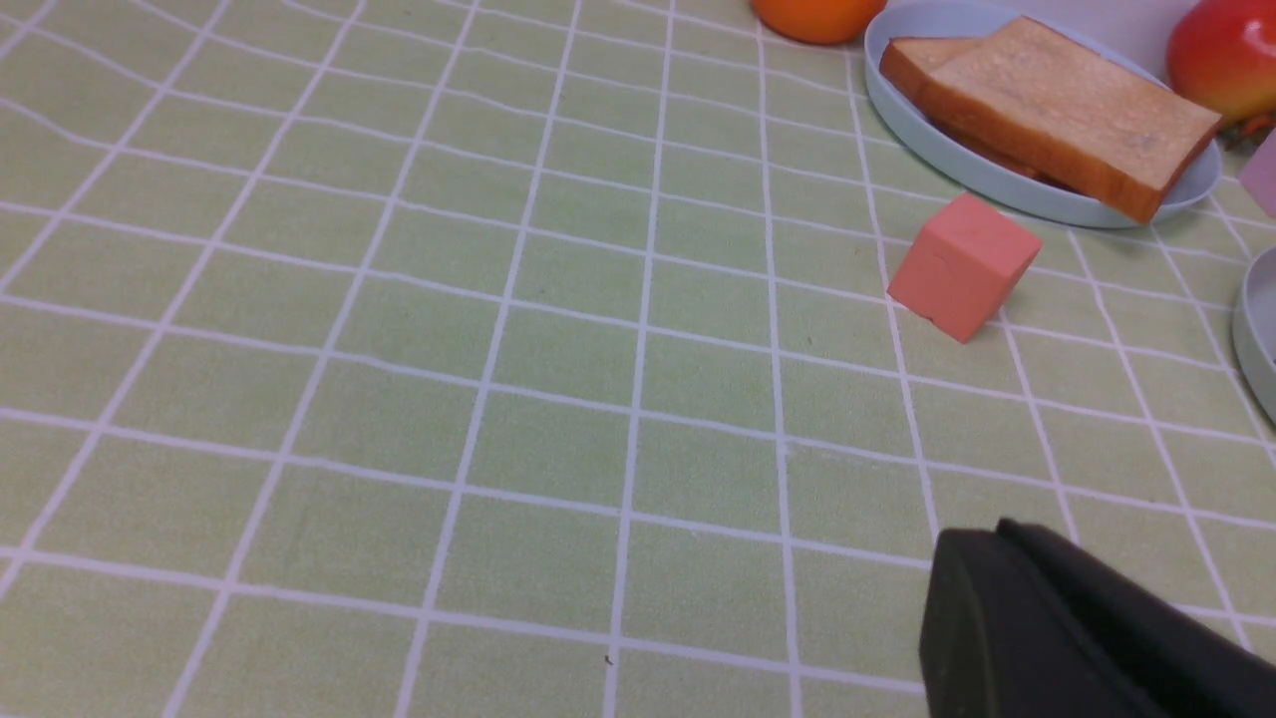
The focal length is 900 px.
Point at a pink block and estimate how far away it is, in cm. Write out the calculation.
Location: (962, 267)
Endpoints: (927, 318), (999, 212)
Size in pixels = √((999 - 927)² + (318 - 212)²) = 128 px
True size ≈ 4.7 cm
Distance = focal length × true size / size in pixels = 900 × 4.7 / 128 = 33.0 cm
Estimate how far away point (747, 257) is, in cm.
36.0
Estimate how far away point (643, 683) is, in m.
0.225
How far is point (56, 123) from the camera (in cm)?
32.5
